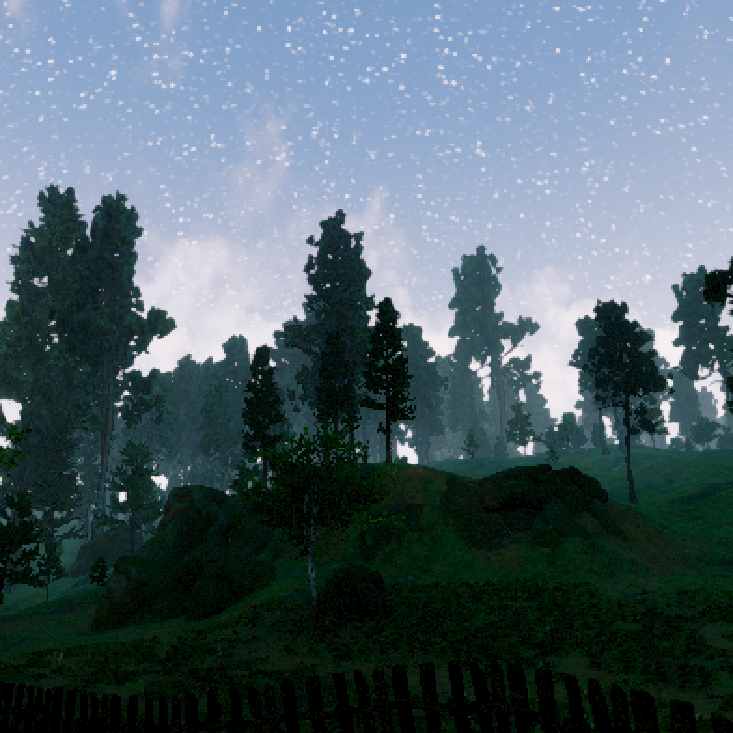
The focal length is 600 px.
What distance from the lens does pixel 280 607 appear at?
34.3 m

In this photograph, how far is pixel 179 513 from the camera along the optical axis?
5972 cm

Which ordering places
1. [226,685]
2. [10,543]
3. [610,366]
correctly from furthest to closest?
1. [610,366]
2. [10,543]
3. [226,685]

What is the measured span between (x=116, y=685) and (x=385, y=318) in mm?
42837

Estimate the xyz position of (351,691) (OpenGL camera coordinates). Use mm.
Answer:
(-570, -10836, -19518)

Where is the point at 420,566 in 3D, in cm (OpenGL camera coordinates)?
(351, -1375, -4065)

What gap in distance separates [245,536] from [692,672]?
126ft

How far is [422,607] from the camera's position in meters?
32.7

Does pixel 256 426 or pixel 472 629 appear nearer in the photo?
pixel 472 629

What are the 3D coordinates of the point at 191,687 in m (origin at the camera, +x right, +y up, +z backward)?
(-5.87, -10.69, -19.11)

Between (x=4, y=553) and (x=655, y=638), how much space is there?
5310cm

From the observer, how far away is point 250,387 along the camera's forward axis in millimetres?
66302

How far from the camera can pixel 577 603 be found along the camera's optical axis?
31.0 metres

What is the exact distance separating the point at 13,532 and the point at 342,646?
41.7m

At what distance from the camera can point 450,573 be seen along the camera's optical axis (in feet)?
129

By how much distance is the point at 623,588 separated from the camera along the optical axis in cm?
3392

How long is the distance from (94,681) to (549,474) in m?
34.7

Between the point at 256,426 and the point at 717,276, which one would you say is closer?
the point at 717,276

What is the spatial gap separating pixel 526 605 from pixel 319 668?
43.1 feet

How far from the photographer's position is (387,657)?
25.0 meters

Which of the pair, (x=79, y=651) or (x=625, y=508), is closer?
(x=79, y=651)

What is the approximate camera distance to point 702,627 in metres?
27.9

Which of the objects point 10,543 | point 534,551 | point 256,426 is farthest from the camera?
point 256,426
